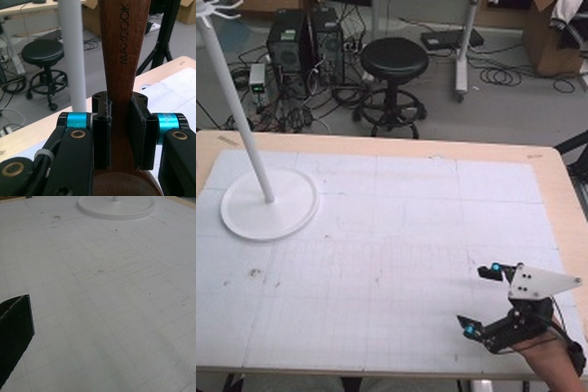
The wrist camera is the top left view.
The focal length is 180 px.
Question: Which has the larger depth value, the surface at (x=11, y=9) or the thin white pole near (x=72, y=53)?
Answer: The surface at (x=11, y=9), I'd say.

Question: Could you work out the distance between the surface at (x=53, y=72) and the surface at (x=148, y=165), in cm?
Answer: Approximately 167.1 cm.

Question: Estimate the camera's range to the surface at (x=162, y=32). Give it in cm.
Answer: 151.5 cm.

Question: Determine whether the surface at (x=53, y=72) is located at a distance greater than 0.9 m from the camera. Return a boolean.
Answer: true

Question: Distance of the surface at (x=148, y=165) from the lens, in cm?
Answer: About 7.6 cm from the camera.

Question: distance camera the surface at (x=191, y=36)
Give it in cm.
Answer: I'd estimate 248.1 cm.

